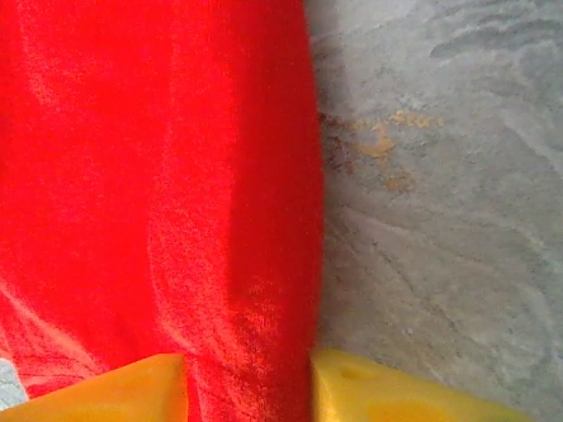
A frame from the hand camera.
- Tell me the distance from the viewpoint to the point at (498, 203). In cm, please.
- Depth: 8.0 cm.
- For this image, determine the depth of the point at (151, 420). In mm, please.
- Approximately 66 mm.
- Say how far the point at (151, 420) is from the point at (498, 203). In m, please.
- approx 0.061 m
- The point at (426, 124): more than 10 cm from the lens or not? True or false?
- False.
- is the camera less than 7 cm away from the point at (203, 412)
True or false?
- False.
